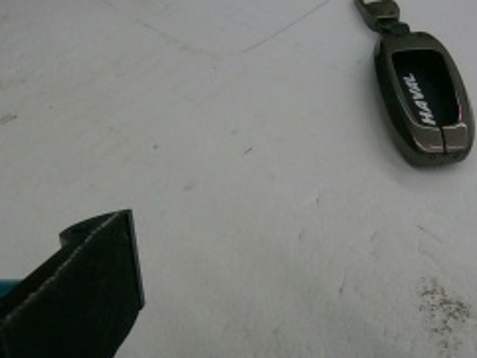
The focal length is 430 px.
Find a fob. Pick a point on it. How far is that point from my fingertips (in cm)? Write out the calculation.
Where the fingertips would meet: at (328, 234), depth ≈ 11.2 cm
Fob: at (422, 86), depth ≈ 20.3 cm
Ahead = object depth − fingertip depth = 20.3 − 11.2 = 9.1 cm
Right of the fingertips ≈ 5.2 cm
Down from the fingertips ≈ -6.5 cm
Straight-line distance = √(ahead² + right² + down²) = √(9.1² + 5.2² + (-6.5)²) = 12.3 cm
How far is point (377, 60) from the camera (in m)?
0.219
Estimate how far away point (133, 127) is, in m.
0.210
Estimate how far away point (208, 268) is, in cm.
16.2
